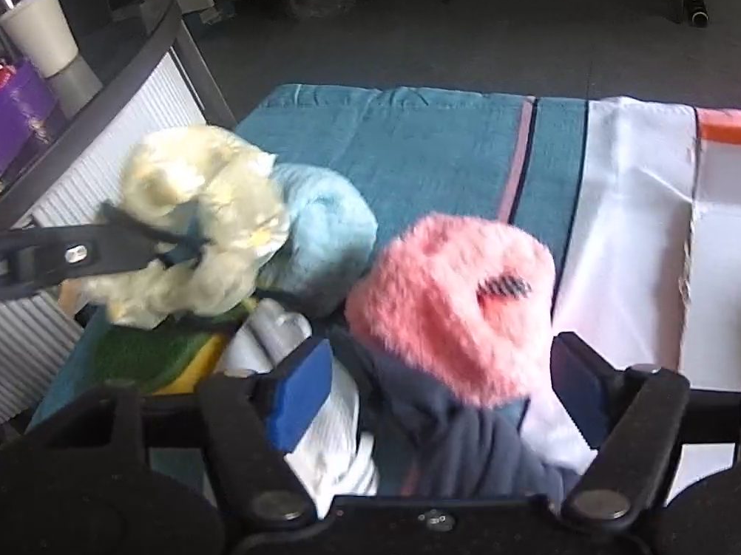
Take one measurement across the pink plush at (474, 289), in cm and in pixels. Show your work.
Real span ~ 6.8 cm
Edge pixels: (426, 371), (513, 227)
Apparent span = sqrt((513 - 426)**2 + (371 - 227)**2) = 168 px
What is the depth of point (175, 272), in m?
0.191
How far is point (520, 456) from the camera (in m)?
0.177
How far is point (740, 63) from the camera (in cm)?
97.5
